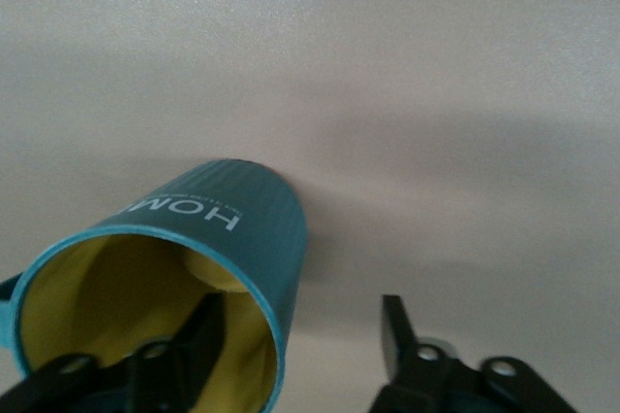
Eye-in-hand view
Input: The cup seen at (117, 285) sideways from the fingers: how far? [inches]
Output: 3.0in left
